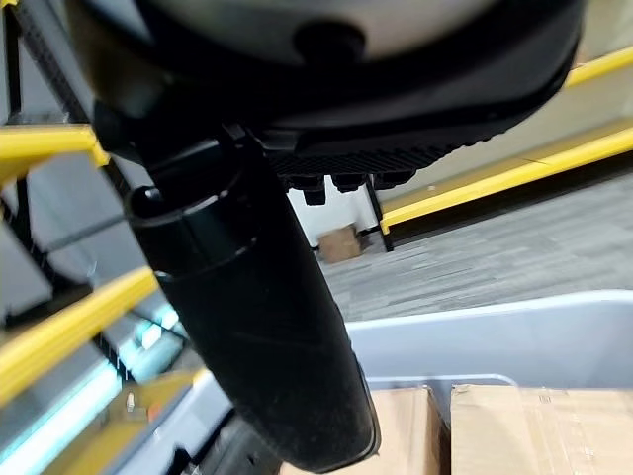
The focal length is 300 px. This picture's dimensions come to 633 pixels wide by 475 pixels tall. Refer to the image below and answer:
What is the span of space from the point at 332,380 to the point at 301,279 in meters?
0.031

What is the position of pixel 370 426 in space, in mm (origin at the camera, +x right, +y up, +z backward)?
(18, -59, -99)

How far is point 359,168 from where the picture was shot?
0.268 feet

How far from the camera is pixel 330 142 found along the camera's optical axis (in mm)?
62

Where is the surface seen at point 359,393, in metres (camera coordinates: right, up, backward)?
(0.013, -0.045, -0.092)

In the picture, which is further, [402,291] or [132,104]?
[402,291]

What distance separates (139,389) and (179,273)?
114.2 centimetres

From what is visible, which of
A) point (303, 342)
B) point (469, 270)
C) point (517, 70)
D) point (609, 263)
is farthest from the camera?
point (469, 270)

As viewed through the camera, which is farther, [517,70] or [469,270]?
[469,270]

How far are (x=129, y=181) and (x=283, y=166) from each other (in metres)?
0.976

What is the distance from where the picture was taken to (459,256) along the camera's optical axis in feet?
4.067

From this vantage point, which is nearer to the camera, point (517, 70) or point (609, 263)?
point (517, 70)

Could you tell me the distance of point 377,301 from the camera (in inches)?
47.23

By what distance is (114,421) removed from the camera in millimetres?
854

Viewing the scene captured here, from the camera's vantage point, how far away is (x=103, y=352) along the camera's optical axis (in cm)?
103.8

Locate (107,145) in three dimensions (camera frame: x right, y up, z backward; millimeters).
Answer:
(-43, 21, -60)

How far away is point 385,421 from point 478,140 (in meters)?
0.334

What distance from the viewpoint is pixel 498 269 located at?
1061 millimetres

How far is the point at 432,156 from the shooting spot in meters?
0.075

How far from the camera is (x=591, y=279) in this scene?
0.851 meters

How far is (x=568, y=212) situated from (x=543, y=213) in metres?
0.086

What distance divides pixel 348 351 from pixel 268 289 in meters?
0.036

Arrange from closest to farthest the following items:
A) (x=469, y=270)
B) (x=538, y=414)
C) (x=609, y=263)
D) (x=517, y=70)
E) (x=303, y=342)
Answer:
(x=517, y=70), (x=303, y=342), (x=538, y=414), (x=609, y=263), (x=469, y=270)
